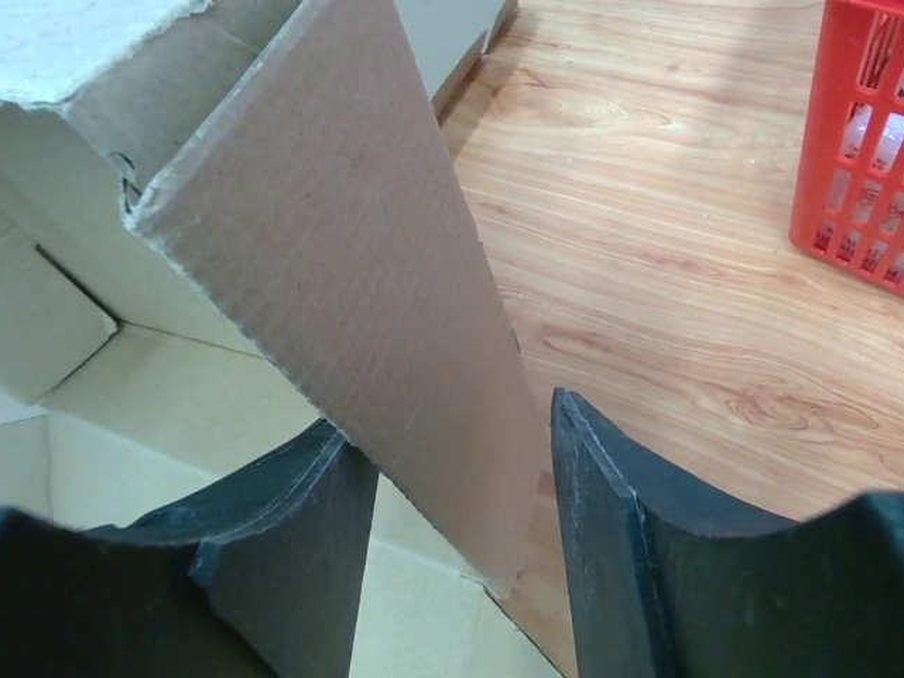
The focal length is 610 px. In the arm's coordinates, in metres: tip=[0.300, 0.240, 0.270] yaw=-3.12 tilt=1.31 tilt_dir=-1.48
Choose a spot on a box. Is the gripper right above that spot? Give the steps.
Box: at (223, 120)
Where the gripper would land: (441, 408)
Offset right in the image ~ 0.000 m
Offset up in the image ~ 0.008 m
Image right, in the arm's axes = (cos(yaw), sin(yaw)) = (cos(-3.12), sin(-3.12)) = (-1.000, -0.022)
Image up, in the arm's axes = (-sin(yaw), cos(yaw)) = (0.022, -1.000)
Move = offset right * image right + offset up * image up = 0.000 * (-1.000, -0.022) + 0.008 * (0.022, -1.000) = (0.000, -0.008) m
Target = tip + move = (0.300, 0.240) + (0.000, -0.008) = (0.300, 0.232) m
Distance to move = sqrt(0.000**2 + (-0.008)**2) = 0.008 m
Lined up (within 0.02 m)? 0.008 < 0.02, so yes
